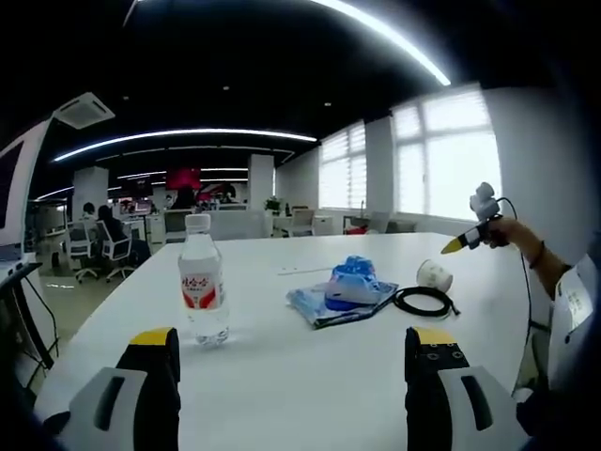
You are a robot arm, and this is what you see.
1. Going by depth from the camera, is the spot at pixel (389, 184) the nearer one relative to the spot at pixel (338, 158)? Yes or no?
yes
2. Please compute the straight-line distance between the spot at pixel (401, 94) and the spot at pixel (390, 77). Report lengths in meters.
0.35 m
3. For the spot at pixel (306, 225) and the spot at pixel (257, 385), which is farther from the camera?
the spot at pixel (306, 225)
